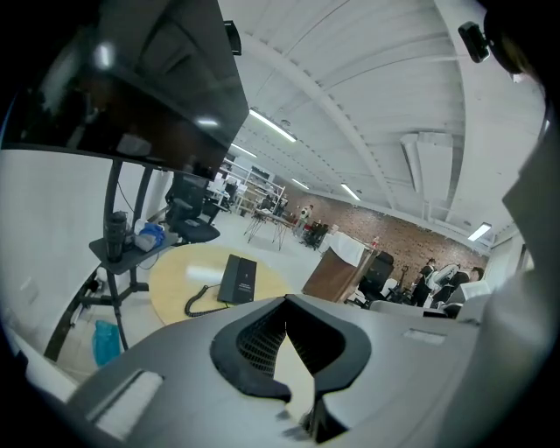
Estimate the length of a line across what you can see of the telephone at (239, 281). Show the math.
True span ≈ 11.1 cm
Edge pixels: (222, 277), (255, 285)
Span in pixels = √((255 - 222)² + (285 - 277)²) = 34 px
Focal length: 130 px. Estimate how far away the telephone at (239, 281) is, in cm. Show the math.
Depth = focal length · true span / span in pixels = 130 · 11.1 / 34 = 42.4 cm
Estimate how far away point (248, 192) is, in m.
4.45
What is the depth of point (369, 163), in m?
2.19
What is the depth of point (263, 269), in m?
0.67
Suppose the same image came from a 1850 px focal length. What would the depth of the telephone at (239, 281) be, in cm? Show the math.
Depth = focal length · true span / span in pixels = 1850 · 11.1 / 34 = 604.0 cm
